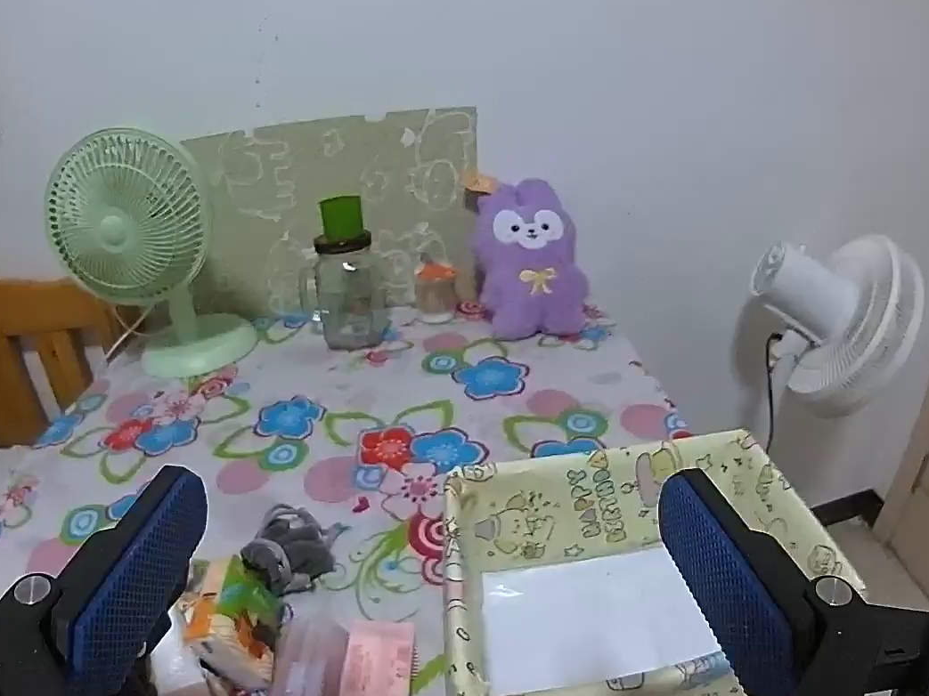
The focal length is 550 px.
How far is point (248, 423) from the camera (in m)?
0.55
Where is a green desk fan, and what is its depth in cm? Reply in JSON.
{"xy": [126, 210], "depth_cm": 53.1}
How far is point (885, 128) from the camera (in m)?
0.70
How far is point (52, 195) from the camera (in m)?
0.53
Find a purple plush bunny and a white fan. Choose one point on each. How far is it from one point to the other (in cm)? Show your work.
Purple plush bunny: at (522, 242), depth ≈ 68.5 cm
White fan: at (853, 311), depth ≈ 61.7 cm
Difference across the image ≈ 49.8 cm
Depth difference = 68.5 − 61.7 = 6.8 cm
Straight-line distance = √(difference across the image² + depth difference²) = √(49.8² + 6.8²) = 50.3 cm
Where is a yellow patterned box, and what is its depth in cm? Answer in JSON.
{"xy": [571, 507], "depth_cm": 31.2}
